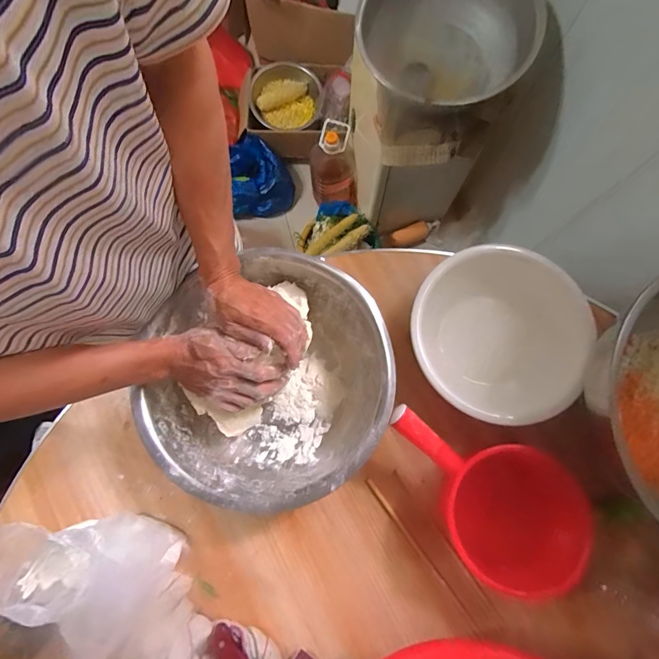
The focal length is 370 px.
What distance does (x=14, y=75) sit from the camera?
19.2 cm

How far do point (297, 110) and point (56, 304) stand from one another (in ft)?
4.428

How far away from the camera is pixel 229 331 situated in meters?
0.470

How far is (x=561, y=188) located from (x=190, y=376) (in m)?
1.369

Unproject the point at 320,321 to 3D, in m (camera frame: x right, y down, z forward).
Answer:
(-0.016, -0.015, 0.641)

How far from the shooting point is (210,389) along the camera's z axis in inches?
19.07

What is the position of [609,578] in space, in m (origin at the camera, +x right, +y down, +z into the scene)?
(0.443, 0.394, 0.580)

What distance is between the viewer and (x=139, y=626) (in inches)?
19.87

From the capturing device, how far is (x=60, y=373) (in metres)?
0.392

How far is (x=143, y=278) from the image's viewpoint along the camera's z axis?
0.430m

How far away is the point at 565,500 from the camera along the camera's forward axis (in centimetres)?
50.4

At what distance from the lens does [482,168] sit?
1.161 m

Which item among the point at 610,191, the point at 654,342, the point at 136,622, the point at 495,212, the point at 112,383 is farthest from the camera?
the point at 495,212

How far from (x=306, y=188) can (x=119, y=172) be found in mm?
1303

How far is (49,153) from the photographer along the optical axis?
235mm

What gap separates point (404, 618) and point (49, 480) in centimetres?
59.4

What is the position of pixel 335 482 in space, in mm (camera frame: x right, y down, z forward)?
(8, 202, 483)

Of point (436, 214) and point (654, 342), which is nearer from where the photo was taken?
point (654, 342)

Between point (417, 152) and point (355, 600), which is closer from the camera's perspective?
point (355, 600)

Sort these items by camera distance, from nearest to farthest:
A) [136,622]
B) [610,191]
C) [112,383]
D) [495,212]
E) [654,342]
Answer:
[112,383]
[136,622]
[654,342]
[610,191]
[495,212]

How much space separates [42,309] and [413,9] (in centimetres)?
97.7

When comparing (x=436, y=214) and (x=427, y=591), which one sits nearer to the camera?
(x=427, y=591)

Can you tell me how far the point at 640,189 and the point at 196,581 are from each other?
107.2 cm
